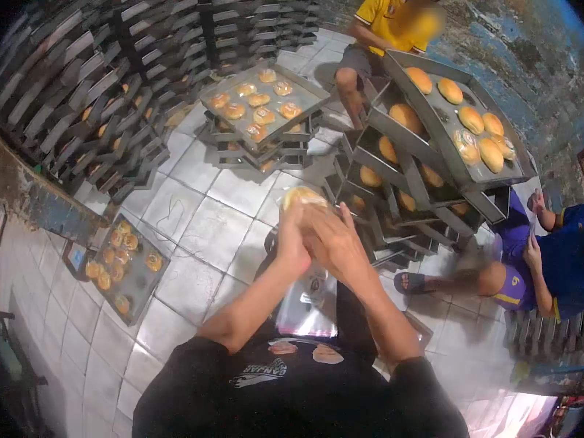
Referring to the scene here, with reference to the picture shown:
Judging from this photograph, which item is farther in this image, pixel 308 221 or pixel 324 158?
pixel 324 158

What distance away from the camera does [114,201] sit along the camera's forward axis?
3.371ft

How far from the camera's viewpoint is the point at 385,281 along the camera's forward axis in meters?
1.036

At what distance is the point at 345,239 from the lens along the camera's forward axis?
14.37 inches

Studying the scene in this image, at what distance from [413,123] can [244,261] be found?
0.887m

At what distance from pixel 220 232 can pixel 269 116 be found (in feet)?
1.940

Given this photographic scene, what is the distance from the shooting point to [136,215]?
1034mm

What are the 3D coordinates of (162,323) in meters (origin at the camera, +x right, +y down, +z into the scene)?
(-0.636, 0.512, 0.876)

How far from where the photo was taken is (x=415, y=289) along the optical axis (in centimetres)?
100.5

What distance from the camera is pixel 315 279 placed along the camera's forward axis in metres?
0.527

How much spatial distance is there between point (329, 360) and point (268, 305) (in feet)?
0.494

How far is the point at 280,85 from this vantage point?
96.0cm

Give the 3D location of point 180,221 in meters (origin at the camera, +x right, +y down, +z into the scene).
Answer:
(-0.578, 0.015, 1.066)

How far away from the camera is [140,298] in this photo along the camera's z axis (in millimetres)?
893

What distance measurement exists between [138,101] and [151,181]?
47.1cm

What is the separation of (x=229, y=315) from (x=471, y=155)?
597 mm

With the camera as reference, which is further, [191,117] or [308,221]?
[191,117]

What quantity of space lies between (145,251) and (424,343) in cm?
141.9

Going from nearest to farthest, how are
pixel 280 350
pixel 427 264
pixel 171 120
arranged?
pixel 280 350, pixel 427 264, pixel 171 120

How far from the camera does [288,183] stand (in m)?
1.168

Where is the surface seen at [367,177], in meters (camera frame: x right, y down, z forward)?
(0.242, -0.134, 0.681)

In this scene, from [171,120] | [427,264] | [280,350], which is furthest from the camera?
[171,120]
